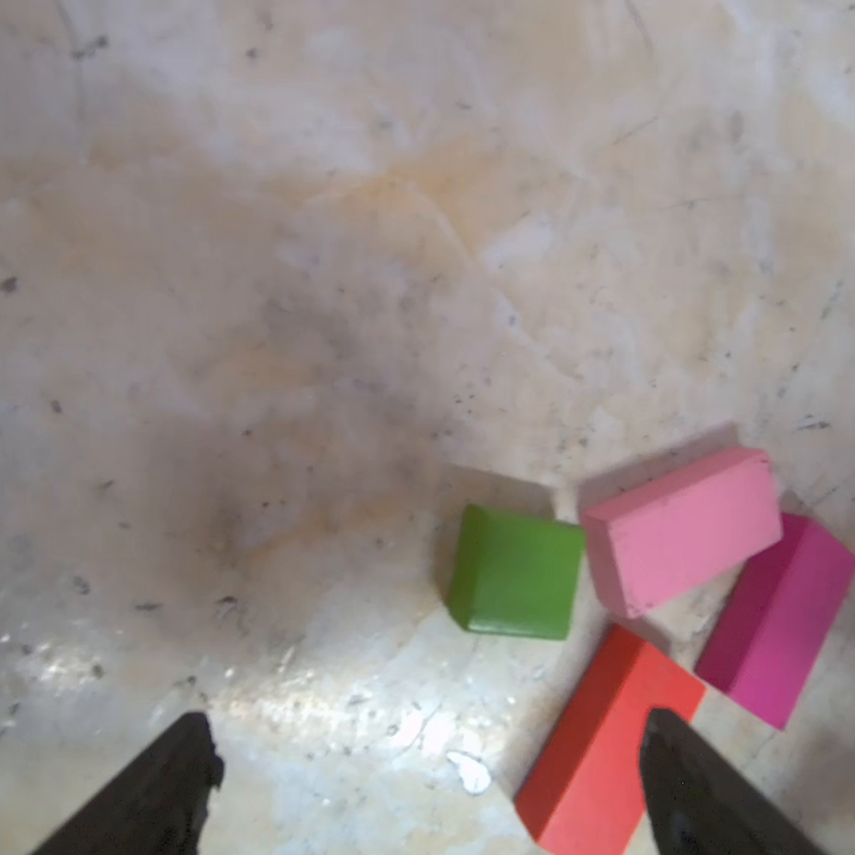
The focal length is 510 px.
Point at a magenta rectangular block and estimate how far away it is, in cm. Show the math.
Position in the image: (778, 621)
Edges: (737, 703), (821, 525)
Size in pixels = sqrt((821 - 737)^2 + (703 - 525)^2) = 197 px
Physical size: about 6.0 cm
Depth = focal length * physical size / size in pixels = 510 * 6.0 / 197 = 15.5 cm
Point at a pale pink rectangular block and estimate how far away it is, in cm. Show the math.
Position in the image: (679, 530)
Edges: (591, 574), (780, 490)
Size in pixels = sqrt((780 - 591)^2 + (574 - 490)^2) = 207 px
Physical size: about 6.4 cm
Depth = focal length * physical size / size in pixels = 510 * 6.4 / 207 = 15.8 cm
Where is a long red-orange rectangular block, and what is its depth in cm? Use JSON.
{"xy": [595, 755], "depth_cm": 14.3}
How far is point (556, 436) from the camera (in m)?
0.149
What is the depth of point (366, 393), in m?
0.132
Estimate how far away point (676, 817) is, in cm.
8.3
